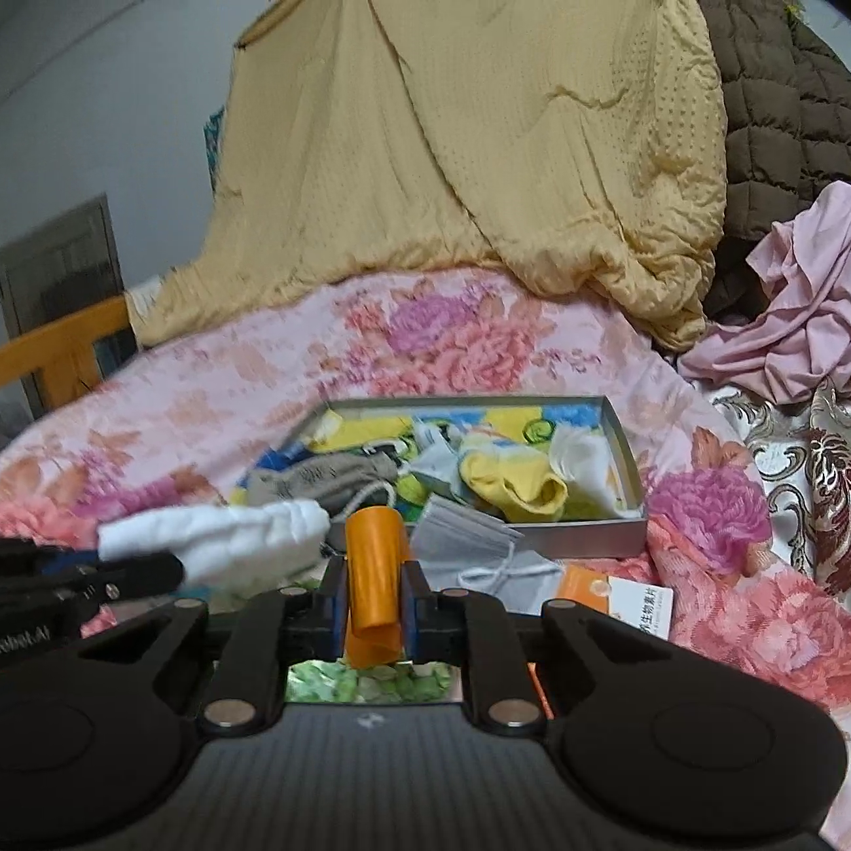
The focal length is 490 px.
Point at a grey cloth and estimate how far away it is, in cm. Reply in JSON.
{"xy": [332, 476], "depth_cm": 41.8}
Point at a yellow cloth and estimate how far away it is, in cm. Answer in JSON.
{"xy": [550, 140], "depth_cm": 76.4}
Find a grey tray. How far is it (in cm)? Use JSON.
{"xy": [575, 539], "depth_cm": 32.5}
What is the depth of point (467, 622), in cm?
8.5
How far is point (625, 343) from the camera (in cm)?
58.3
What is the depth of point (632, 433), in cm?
47.3
